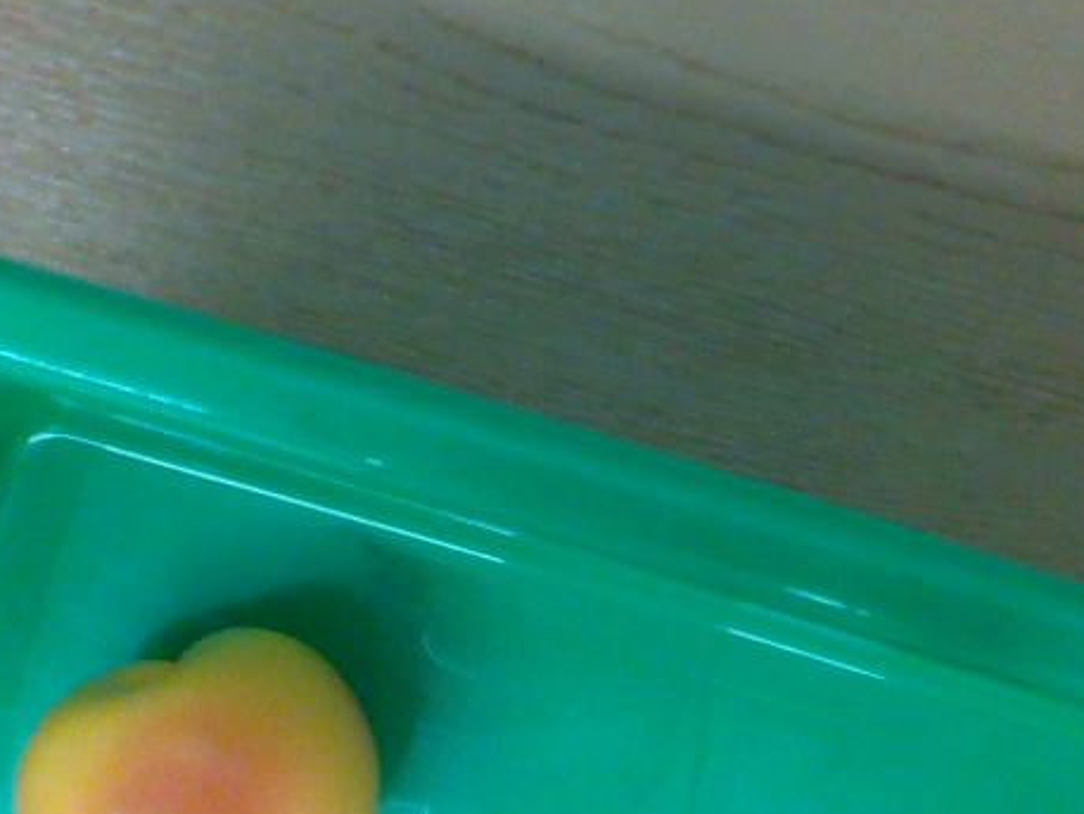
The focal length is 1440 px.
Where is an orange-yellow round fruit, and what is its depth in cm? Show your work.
Position in the image: (198, 789)
Opposite edges: (20, 777), (375, 777)
Span in pixels = 375 - 20 = 355 px
True span: about 6.0 cm
Distance = focal length * true span / span in pixels = 1440 * 6.0 / 355 = 24.3 cm
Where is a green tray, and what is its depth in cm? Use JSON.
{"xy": [667, 689], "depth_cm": 29.0}
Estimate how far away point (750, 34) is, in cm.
29.4
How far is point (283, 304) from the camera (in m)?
0.296
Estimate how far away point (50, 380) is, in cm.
16.8
